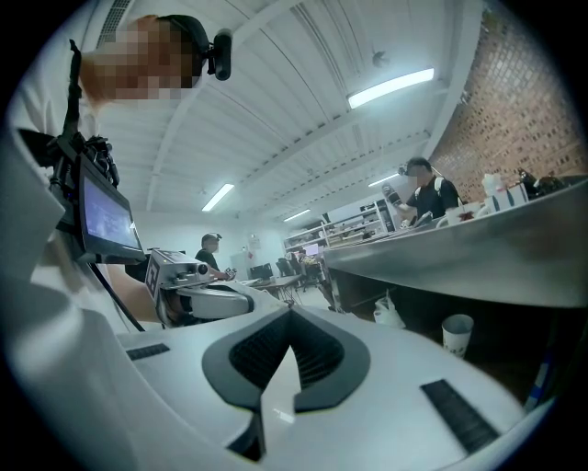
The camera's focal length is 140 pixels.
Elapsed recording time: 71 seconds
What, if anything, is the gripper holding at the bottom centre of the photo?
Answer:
The gripper does not appear to be holding any object.
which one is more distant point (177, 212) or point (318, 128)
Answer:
point (177, 212)
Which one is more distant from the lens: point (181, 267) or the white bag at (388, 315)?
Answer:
the white bag at (388, 315)
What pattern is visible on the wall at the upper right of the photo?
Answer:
The wall has a brick pattern in brownish tones.
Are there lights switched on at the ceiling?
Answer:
Yes, there are.
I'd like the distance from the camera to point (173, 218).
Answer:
9.1 feet
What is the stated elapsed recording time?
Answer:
71 seconds
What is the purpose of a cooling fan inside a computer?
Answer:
A cooling fan moves air through the computer to carry heat away from its components.
